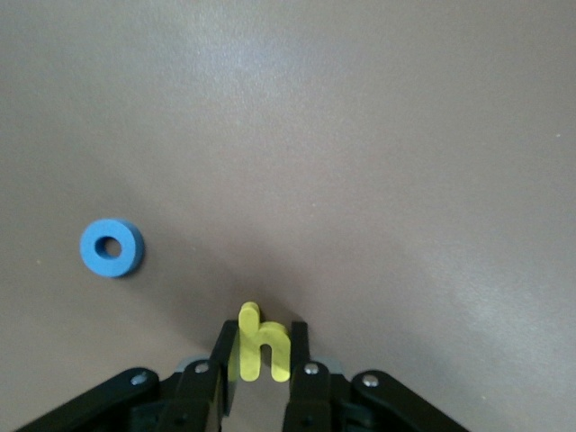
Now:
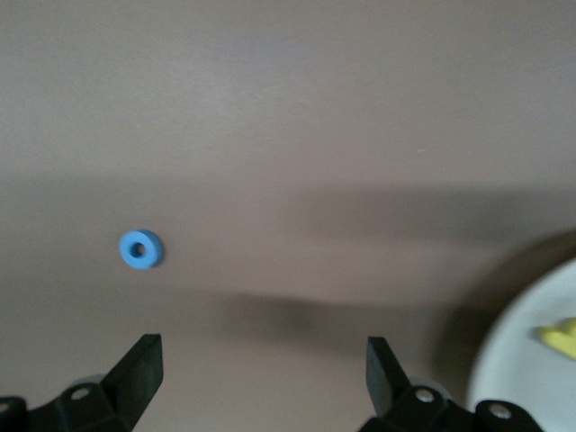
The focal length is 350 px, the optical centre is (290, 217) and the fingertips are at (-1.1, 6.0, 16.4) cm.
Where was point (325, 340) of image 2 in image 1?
out of view
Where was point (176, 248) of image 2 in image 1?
[159, 262]
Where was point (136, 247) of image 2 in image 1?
[107, 244]
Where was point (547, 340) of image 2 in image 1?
out of view
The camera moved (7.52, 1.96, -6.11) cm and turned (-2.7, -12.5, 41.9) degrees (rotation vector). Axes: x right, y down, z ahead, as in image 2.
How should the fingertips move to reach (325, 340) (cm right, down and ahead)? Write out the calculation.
Match in image 1: out of view, so can't triangulate
Estimated depth ≈ 22.1 cm
Right of the camera = (x − centre x) × depth / focal length = (325 − 290) × 22.1 / 350 = 2.2 cm
Down from the camera = (y − centre y) × depth / focal length = (340 − 217) × 22.1 / 350 = 7.8 cm
From the fingertips = (right, down, depth) − fingertips = (2.2, 7.8, 22.1) − (-1.1, 6.0, 16.4) = (3.3, 1.8, 5.7) cm
If I closed now, would that point be between the fingertips? no
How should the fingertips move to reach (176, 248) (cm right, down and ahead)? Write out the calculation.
Match in image 1: (159, 262)
Lens distortion: small
Corrected for the turn = (159, 262) rotated by (2.7, 12.5, -41.9) degrees = (289, 291)
Disparity in x = 289 − 176 = 113 px
Pixels from centre = 289 − 290 = -1 px
Depth = (focal length × move right − pixels from centre × move ahead) / disparity = (350 × 7.52 − (-1) × (-6.11)) / 113 = (2632 − 6.11) / 113 = 2625.89 / 113 = 23.2 cm
Right of the camera = (x − centre x) × depth / focal length = (176 − 290) × 23.2 / 350 = -7.6 cm
Down from the camera = (y − centre y) × depth / focal length = (248 − 217) × 23.2 / 350 = 2.1 cm
From the fingertips = (right, down, depth) − fingertips = (-7.6, 2.1, 23.2) − (-1.1, 6.0, 16.4) = (-6.5, -3.9, 6.8) cm
If I closed now, would that point be between the fingertips? no
